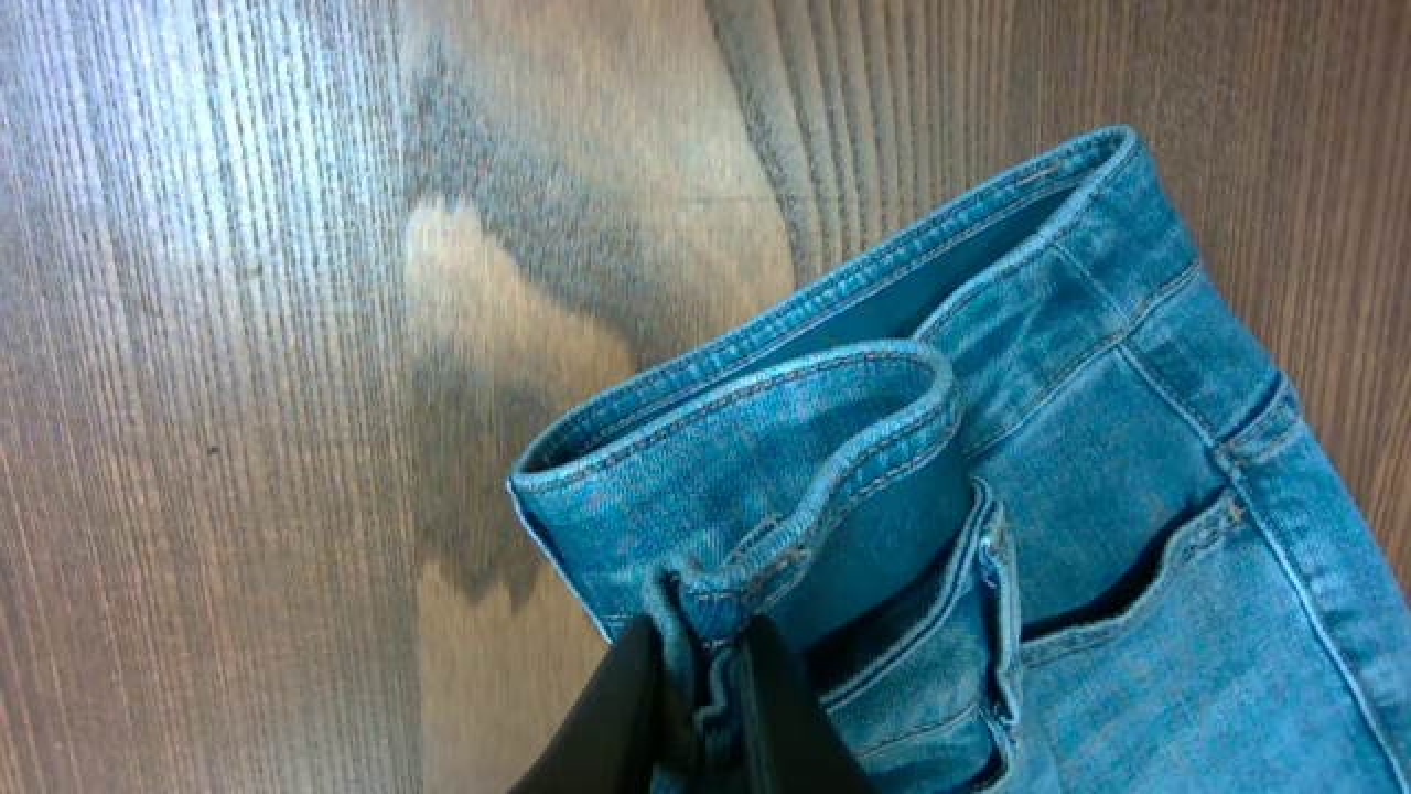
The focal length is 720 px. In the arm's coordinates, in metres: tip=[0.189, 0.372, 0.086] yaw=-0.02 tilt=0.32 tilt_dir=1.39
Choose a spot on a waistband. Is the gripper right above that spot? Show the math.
Waistband: pixel (664, 417)
Where the gripper would land: (684, 473)
Error right in the picture ≈ -0.004 m
Error up in the picture ≈ 0.015 m
Picture right, in the arm's axes = (cos(yaw), sin(yaw)) = (cos(-0.02), sin(-0.02)) = (1.000, -0.020)
Picture up, in the arm's axes = (-sin(yaw), cos(yaw)) = (0.020, 1.000)
Move = error right × picture right + error up × picture up = -0.004 × (1.000, -0.020) + 0.015 × (0.020, 1.000) = (-0.004, 0.015) m
Goal = tip + move = (0.189, 0.372) + (-0.004, 0.015) = (0.185, 0.387) m
Length of the move = √((-0.004)² + 0.015²) = 0.016 m
Lined up (within 0.02 m)? 0.016 < 0.02, so yes
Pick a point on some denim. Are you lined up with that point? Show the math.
Denim: pixel (982, 466)
Where the gripper would land: (684, 473)
Error right in the picture ≈ 0.081 m
Error up in the picture ≈ 0.002 m
Picture right, in the arm's axes = (cos(yaw), sin(yaw)) = (cos(-0.02), sin(-0.02)) = (1.000, -0.020)
Picture up, in the arm's axes = (-sin(yaw), cos(yaw)) = (0.020, 1.000)
Move = error right × picture right + error up × picture up = 0.081 × (1.000, -0.020) + 0.002 × (0.020, 1.000) = (0.081, 0.000) m
Goal = tip + move = (0.189, 0.372) + (0.081, 0.000) = (0.270, 0.372) m
Length of the move = √(0.081² + 0.000²) = 0.081 m
Lined up (within 0.02 m)? 0.081 ≥ 0.02, so no
